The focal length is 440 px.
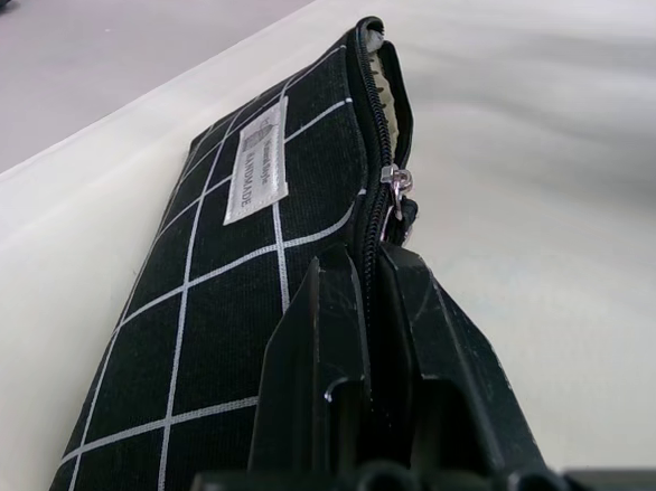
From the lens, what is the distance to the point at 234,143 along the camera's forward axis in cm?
18.3

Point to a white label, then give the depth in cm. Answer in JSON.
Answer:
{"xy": [255, 159], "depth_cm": 15.8}

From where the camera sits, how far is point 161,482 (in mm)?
105

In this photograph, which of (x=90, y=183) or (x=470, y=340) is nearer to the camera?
(x=470, y=340)

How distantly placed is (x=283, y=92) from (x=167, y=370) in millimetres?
114

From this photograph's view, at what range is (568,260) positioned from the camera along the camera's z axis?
0.205 metres

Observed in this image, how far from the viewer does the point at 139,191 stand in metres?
0.242

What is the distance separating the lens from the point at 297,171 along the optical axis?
134mm

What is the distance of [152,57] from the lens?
0.370m

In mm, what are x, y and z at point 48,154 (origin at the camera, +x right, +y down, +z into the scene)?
(-172, -56, 268)

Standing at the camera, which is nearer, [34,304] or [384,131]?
[384,131]

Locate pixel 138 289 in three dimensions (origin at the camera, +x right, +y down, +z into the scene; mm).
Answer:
(-71, 16, 164)

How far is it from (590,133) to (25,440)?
332 millimetres

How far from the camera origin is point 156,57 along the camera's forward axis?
37.0 centimetres

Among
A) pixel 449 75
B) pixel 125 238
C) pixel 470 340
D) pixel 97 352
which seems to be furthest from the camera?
pixel 449 75

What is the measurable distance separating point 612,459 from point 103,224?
0.237 metres

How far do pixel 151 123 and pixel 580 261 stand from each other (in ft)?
0.877

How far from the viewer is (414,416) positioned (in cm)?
6.4
